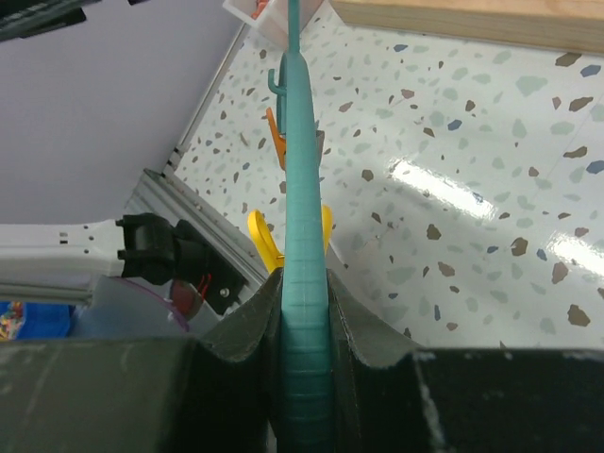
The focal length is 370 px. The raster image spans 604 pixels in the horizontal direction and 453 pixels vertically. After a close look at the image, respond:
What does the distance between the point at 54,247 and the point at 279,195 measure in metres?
0.29

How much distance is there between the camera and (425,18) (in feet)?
1.45

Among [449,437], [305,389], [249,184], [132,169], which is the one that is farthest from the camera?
[132,169]

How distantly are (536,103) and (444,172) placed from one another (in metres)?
0.11

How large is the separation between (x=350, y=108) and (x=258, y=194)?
191mm

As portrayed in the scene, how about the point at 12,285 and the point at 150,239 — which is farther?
the point at 12,285

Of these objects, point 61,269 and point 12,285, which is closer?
point 61,269

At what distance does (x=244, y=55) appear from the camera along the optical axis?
0.68 metres

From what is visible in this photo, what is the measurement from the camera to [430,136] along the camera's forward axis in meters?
0.44

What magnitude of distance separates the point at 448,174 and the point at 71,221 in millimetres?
702

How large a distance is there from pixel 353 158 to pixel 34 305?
71.3 cm

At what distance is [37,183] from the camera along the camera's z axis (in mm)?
654

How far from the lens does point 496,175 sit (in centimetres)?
39.0

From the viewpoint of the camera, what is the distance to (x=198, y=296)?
603mm

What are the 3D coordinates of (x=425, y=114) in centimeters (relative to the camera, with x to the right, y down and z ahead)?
(14.1, -14.3, 45.1)

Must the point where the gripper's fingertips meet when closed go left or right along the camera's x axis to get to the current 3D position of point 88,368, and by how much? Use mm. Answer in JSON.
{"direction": "left", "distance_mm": 18}

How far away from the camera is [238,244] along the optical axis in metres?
0.58

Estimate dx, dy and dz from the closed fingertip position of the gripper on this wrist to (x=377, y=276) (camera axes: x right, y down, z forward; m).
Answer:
(0.083, 0.034, 0.291)

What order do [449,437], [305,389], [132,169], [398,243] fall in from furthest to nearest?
[132,169] > [398,243] > [305,389] > [449,437]

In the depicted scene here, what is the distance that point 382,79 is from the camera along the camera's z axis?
19.54 inches

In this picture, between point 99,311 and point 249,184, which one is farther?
point 99,311

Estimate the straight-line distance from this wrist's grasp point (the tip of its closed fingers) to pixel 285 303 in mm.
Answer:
45

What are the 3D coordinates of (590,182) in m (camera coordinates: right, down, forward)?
(0.262, -0.046, 0.342)

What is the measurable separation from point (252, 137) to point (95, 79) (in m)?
0.29

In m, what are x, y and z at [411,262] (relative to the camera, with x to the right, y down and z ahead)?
(0.116, 0.035, 0.421)

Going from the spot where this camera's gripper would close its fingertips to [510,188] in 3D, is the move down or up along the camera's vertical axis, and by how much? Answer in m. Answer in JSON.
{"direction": "up", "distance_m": 0.063}

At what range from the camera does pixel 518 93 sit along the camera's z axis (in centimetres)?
39.4
